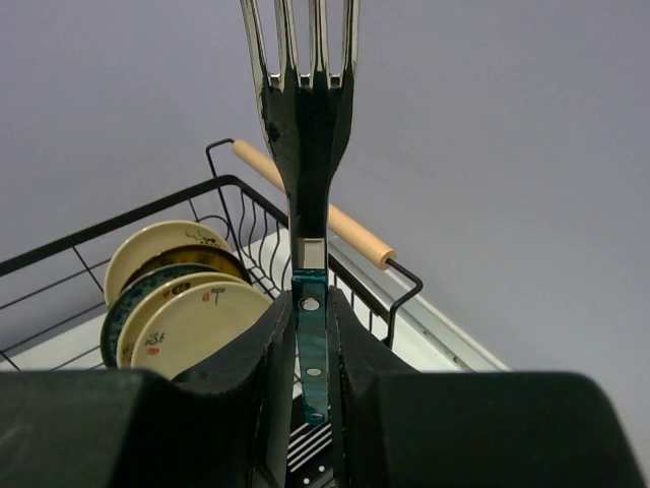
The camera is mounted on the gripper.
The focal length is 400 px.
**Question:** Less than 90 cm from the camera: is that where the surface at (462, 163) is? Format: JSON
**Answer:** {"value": true}

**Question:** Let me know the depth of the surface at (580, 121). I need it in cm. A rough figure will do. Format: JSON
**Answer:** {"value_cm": 26}

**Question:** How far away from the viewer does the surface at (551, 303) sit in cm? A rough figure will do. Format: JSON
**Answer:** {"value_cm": 35}

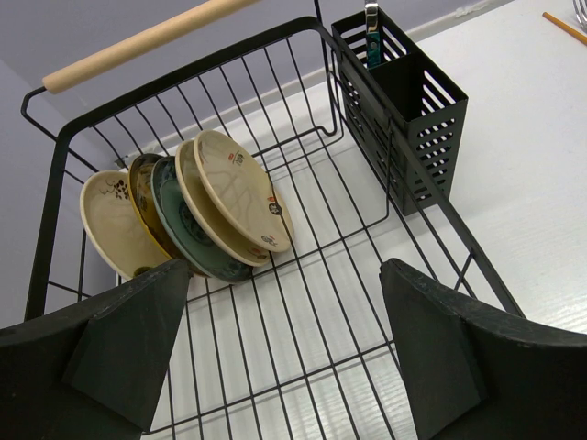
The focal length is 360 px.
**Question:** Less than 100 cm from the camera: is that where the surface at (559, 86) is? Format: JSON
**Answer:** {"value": true}

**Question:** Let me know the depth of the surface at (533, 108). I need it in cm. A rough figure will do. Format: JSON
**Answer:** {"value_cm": 42}

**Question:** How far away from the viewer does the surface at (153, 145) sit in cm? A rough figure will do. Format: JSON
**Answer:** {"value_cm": 57}

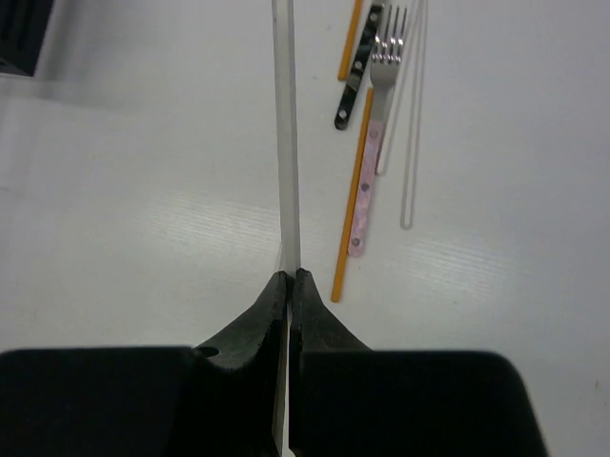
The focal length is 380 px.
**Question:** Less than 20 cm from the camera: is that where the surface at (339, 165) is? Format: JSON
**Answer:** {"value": false}

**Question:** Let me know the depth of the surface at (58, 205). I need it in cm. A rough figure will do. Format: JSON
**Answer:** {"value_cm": 36}

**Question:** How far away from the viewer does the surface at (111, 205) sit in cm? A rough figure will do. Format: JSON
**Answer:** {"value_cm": 35}

